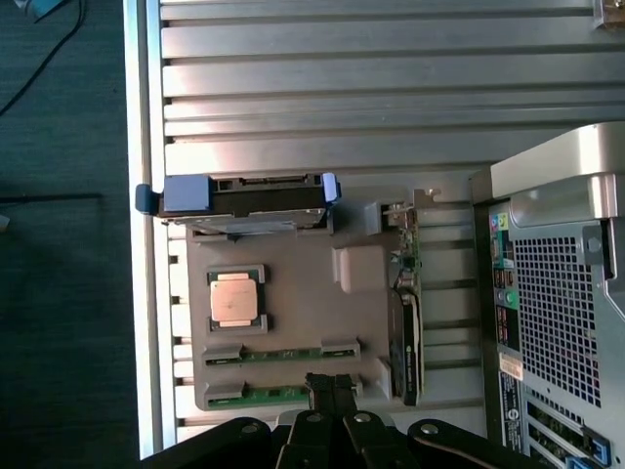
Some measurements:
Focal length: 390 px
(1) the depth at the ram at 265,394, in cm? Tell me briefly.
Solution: The depth is 35.8 centimetres.
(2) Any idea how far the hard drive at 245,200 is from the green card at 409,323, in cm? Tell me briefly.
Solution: Approximately 16.5 centimetres.
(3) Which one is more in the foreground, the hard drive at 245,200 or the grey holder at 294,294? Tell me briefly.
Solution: Looks like the hard drive.
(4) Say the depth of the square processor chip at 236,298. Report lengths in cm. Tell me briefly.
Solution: Approximately 35.9 centimetres.
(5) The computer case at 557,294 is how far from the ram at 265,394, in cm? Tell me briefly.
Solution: Best guess: 25.9 centimetres.
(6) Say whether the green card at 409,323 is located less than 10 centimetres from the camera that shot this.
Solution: Nope.
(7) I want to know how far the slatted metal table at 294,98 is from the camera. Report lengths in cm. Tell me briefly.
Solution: Somewhere near 39.3 centimetres.
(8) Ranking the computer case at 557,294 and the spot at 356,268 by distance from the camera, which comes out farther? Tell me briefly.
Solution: The computer case at 557,294 lies farther out.
